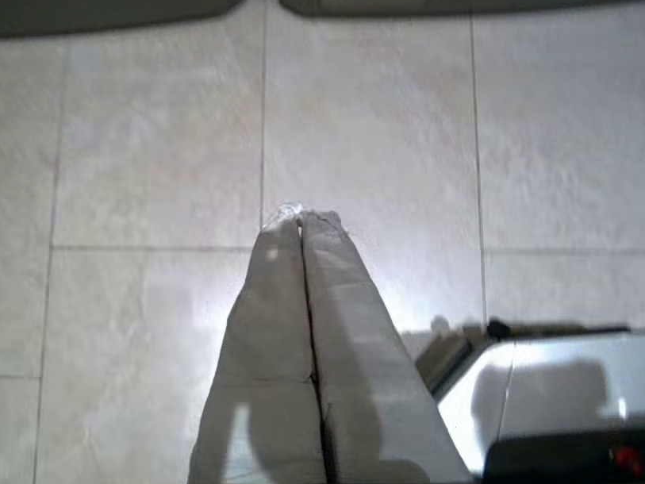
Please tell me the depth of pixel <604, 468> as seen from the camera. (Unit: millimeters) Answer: ~533 mm.
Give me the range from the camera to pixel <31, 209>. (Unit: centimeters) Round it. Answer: ~82 cm.
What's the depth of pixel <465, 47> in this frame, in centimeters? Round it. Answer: ~89 cm.
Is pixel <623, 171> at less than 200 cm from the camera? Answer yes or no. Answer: Yes.
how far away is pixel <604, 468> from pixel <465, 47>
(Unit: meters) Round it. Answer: ~0.65 m.
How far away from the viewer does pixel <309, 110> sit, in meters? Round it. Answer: ~0.86 m.
